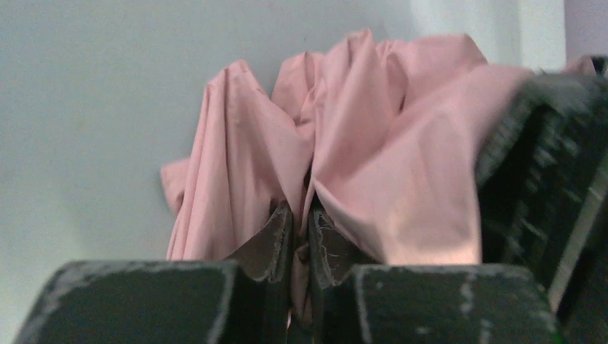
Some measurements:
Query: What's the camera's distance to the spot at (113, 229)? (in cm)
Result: Somewhere near 11.0 centimetres.
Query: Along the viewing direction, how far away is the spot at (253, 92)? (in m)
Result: 0.137 metres or so.
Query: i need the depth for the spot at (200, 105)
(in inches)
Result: It's roughly 5.1 inches from the lens.
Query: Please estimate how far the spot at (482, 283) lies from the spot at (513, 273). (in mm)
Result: About 4 millimetres apart.
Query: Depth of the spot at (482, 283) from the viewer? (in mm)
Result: The camera is 33 millimetres from the spot at (482, 283).
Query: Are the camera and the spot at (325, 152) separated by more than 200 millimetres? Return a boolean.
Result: False
